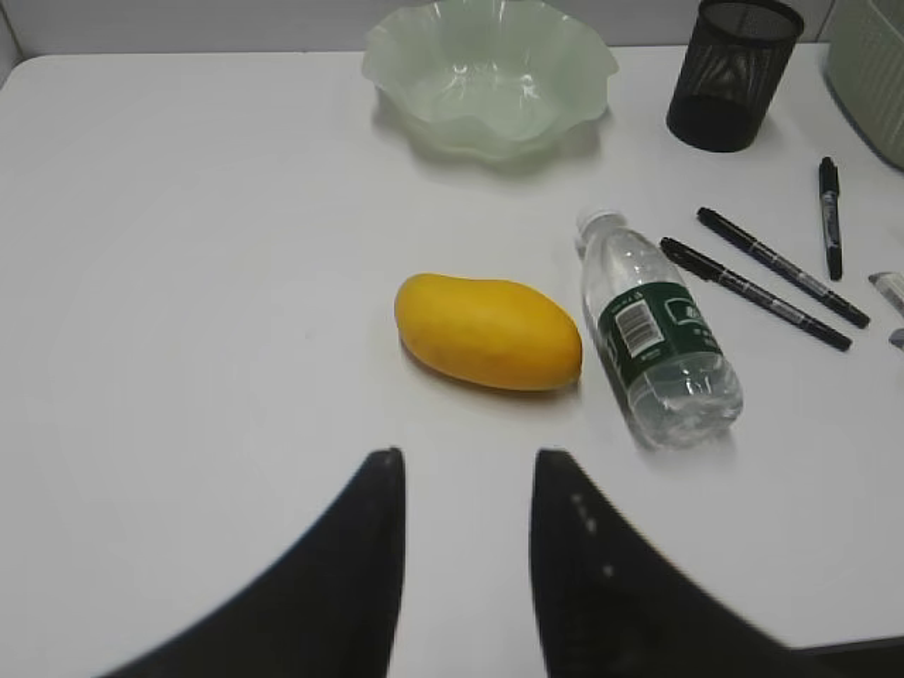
1. To check whether a tray fits between them, you run a ruler from the mango toward the bottle at (x=654, y=338). Which way in the picture does it point, left or right?
Right
2. Pushing the mango in a straight line until it touches the bottle at (x=654, y=338): which way does the mango travel in the camera's view, left or right?
Right
